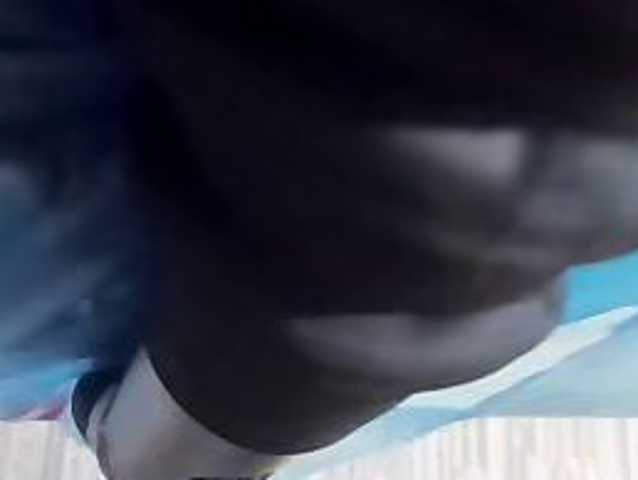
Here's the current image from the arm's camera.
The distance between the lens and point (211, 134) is 66mm.
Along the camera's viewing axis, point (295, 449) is 93mm out.
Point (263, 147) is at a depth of 63mm.
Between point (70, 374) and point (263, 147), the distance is 54mm.
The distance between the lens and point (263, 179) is 65mm.
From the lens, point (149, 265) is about 82mm away.
